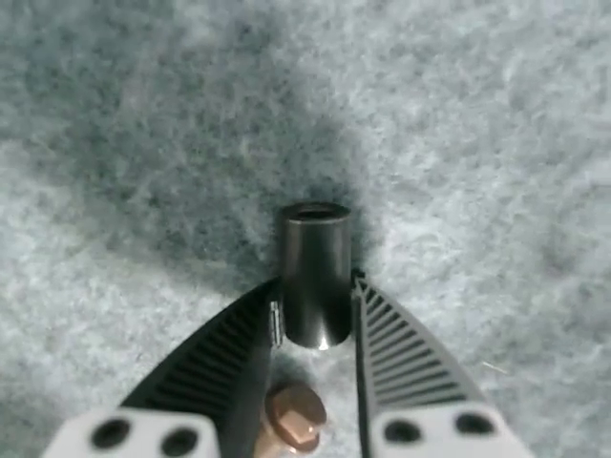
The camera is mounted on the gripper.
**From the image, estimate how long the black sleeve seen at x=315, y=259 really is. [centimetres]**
Around 3.7 cm, longest side.

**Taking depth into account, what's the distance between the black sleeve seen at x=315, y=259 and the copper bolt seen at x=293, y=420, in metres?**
Somewhere around 0.049 m.

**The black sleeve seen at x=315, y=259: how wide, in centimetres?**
1.8 cm, roughly.

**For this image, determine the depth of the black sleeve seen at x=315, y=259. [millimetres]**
101 mm or so.

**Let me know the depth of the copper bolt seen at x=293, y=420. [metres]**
Around 0.119 m.

